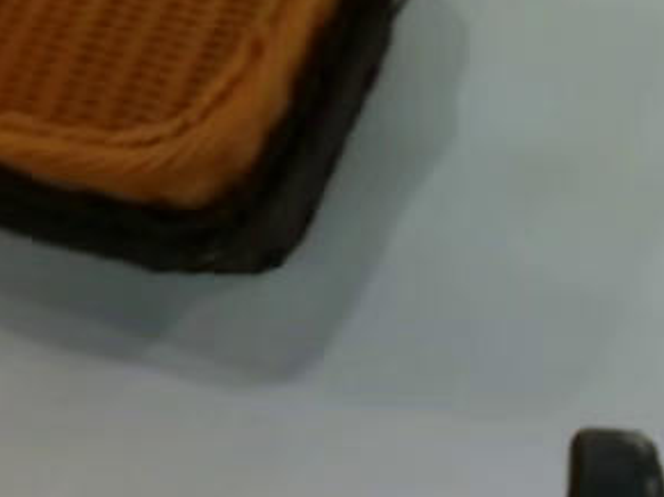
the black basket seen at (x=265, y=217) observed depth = 46.5cm.
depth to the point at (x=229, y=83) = 41.2cm.
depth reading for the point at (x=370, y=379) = 52.0cm.
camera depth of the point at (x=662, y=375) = 50.4cm.
